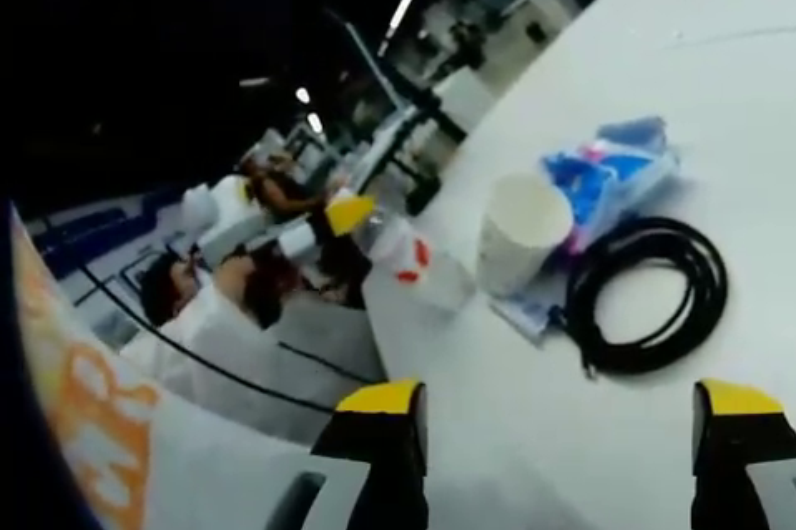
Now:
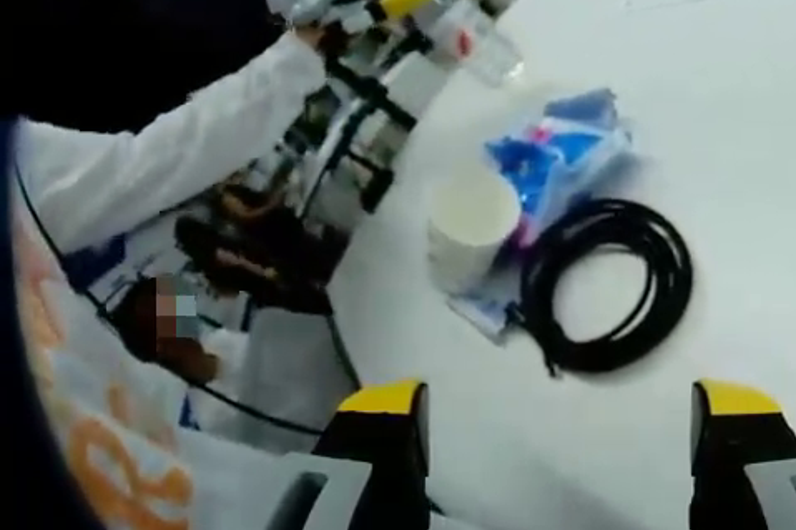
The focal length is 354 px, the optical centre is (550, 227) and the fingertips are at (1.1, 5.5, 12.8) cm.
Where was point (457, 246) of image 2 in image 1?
[512, 247]
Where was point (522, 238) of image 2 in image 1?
[573, 246]
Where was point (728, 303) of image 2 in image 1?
[758, 316]
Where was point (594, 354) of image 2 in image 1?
[629, 358]
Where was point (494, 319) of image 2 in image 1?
[536, 321]
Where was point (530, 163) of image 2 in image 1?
[583, 179]
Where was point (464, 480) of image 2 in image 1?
[488, 479]
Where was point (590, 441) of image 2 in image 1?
[618, 440]
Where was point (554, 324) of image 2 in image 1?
[594, 328]
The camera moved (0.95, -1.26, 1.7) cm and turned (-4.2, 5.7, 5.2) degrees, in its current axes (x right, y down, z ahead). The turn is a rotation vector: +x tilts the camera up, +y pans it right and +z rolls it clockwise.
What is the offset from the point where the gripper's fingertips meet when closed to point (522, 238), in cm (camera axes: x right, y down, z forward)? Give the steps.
Same point in image 1: (573, 246)
Lens distortion: small
With the camera's turn undone = (573, 246) rotated by (4.2, -5.7, -5.2) degrees = (538, 219)
Shift in y = 219 - 238 = -19 px
Pixels from centre = 219 - 227 = -8 px
Depth = (focal length * move down - pixels from centre * move ahead) / shift = (354 * (-1.26) - (-8) * 1.7) / (-19) = (-446.04 - (-13.6)) / (-19) = -432.44 / (-19) = 22.8 cm
Right of the camera = (x - centre x) * depth / focal length = (522 - 550) * 22.8 / 354 = -1.8 cm
Down from the camera = (y - centre y) * depth / focal length = (238 - 227) * 22.8 / 354 = 0.7 cm
Offset = (right, down, depth) - fingertips = (-1.8, 0.7, 22.8) - (1.1, 5.5, 12.8) = (-2.9, -4.8, 10.0) cm
Between the fingers? no
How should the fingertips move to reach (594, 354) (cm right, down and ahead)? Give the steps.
Same point in image 1: (629, 358)
Lens distortion: small
With the camera's turn undone = (629, 358) rotated by (4.2, -5.7, -5.2) degrees = (601, 321)
Shift in y = 321 - 354 = -33 px
Pixels from centre = 321 - 227 = 94 px
Depth = (focal length * move down - pixels from centre * move ahead) / shift = (354 * (-1.26) - 94 * 1.7) / (-33) = (-446.04 - 159.8) / (-33) = -605.84 / (-33) = 18.4 cm
Right of the camera ~ 2.4 cm
Down from the camera ~ 7.0 cm
Offset = (right, down, depth) - fingertips = (2.4, 7.0, 18.4) - (1.1, 5.5, 12.8) = (1.3, 1.5, 5.6) cm
Between the fingers? no
